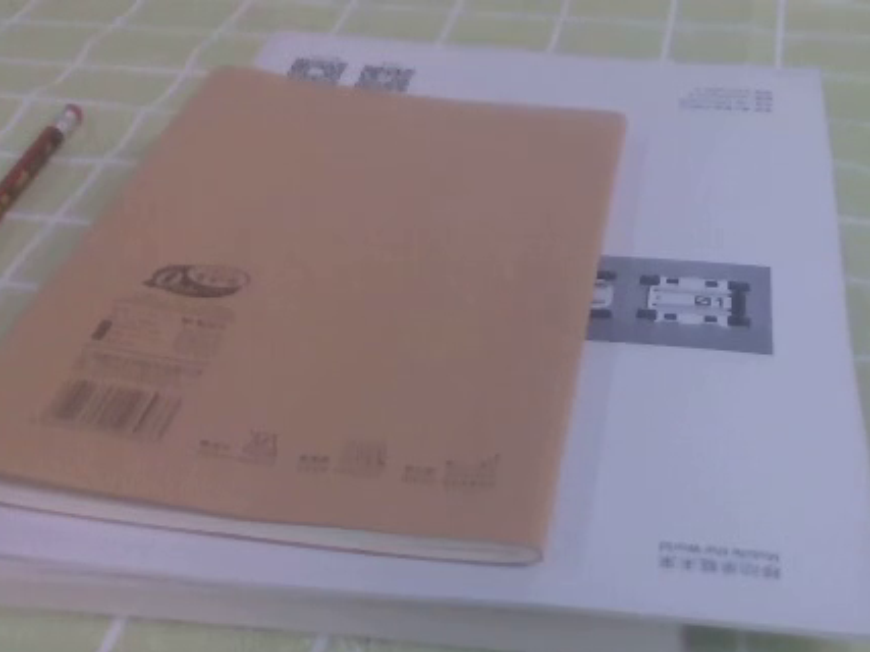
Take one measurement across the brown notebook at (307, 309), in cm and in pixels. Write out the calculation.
Actual size ~ 14.2 cm
Opposite edges: (51, 279), (581, 343)
Apparent size = sqrt((581 - 51)**2 + (343 - 279)**2) = 534 px
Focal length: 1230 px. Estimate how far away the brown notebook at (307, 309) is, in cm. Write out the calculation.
Depth = focal length * actual size / apparent size = 1230 * 14.2 / 534 = 32.7 cm
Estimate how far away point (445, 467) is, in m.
0.286
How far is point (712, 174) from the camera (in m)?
0.403
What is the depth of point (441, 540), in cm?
26.9
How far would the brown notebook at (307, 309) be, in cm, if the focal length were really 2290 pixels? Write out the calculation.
Depth = focal length * actual size / apparent size = 2290 * 14.2 / 534 = 60.9 cm
